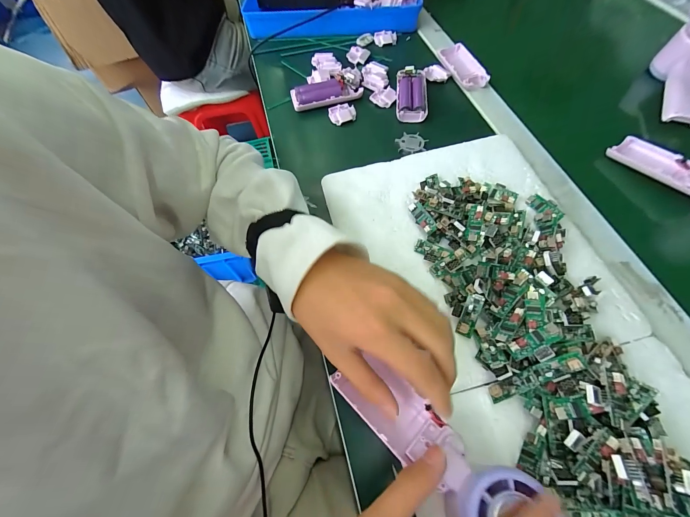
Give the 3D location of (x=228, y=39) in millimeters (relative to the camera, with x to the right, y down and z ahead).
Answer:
(-316, -596, 804)

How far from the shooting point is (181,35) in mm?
730

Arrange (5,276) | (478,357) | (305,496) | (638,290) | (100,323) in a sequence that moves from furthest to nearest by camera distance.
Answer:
(305,496) → (638,290) → (478,357) → (100,323) → (5,276)

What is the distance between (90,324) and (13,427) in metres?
0.057

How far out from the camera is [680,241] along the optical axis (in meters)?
0.360

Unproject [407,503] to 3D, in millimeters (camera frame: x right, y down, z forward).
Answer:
(37, 146, 176)

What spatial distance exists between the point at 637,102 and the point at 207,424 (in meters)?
0.733

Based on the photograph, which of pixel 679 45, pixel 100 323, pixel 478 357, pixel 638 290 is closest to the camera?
pixel 100 323

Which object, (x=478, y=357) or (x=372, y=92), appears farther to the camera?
(x=372, y=92)

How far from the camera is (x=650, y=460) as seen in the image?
0.199m

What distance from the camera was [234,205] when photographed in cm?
27.4

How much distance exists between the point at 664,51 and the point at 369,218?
0.489 meters

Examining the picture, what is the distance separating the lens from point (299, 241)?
0.230m

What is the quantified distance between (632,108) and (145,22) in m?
1.025

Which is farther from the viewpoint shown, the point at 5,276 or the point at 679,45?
the point at 679,45

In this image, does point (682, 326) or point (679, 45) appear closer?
point (682, 326)

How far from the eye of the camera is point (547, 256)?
0.282 meters

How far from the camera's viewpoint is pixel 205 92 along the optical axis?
34.67 inches

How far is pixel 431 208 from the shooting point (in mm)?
313

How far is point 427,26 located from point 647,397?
24.07 inches

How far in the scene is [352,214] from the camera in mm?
337

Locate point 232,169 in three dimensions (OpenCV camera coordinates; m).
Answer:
(-0.111, -0.088, 0.293)

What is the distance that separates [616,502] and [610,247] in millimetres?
232
